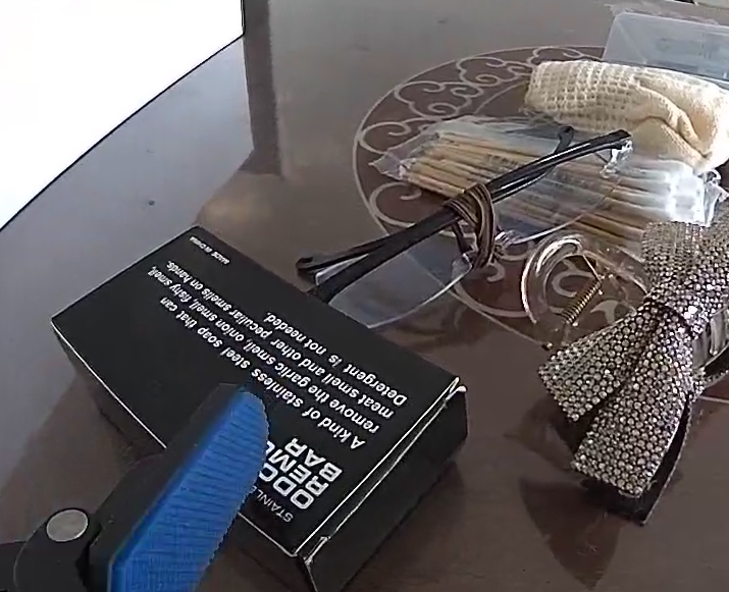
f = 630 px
### please estimate depth for the surface at (x=707, y=178)
Report lengths in meters.
0.237 meters

### I'm trying to figure out if the surface at (x=73, y=207) or the surface at (x=409, y=59) is closer to the camera. Which?
The surface at (x=73, y=207)

### Depth reading at the surface at (x=561, y=559) (meters)?
0.148 meters

### I want to know how far the surface at (x=73, y=207) is from the surface at (x=559, y=452). Report lengths in meters.
0.236 meters

### Is the surface at (x=270, y=497) less than 0.2 meters away from where the picture was taken? (Y/N)
Y

### Which one is closer to the lens, the surface at (x=559, y=452) or the surface at (x=469, y=58), in this image?
The surface at (x=559, y=452)

### Next, the distance between the surface at (x=469, y=58) and the surface at (x=409, y=59). Report lengths in meters.
0.041 meters

### Not the pixel distance, the real one: how far is the surface at (x=270, y=497) from the surface at (x=707, y=178) (meters)?
0.219 meters

